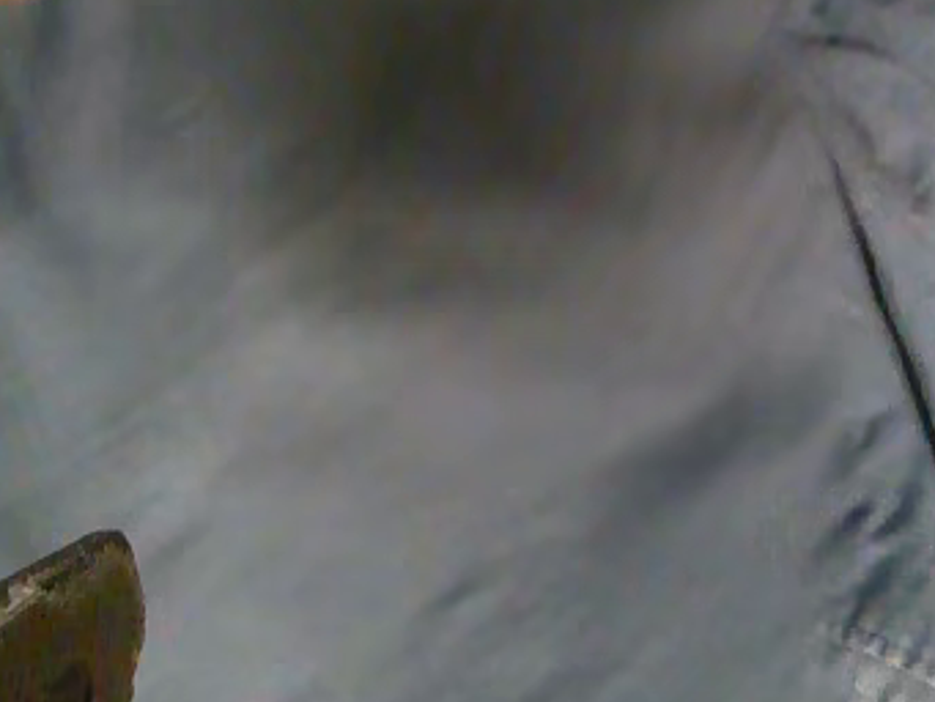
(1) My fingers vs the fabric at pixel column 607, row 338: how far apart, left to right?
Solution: right by 1.1 centimetres
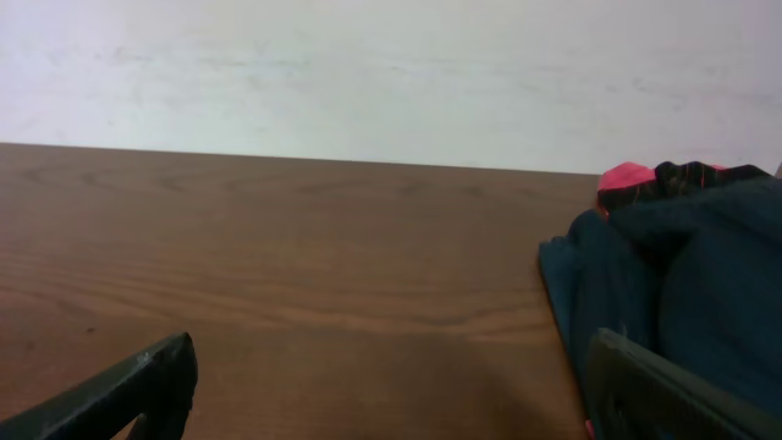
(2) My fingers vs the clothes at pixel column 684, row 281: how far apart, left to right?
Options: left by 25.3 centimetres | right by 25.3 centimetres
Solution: right by 25.3 centimetres
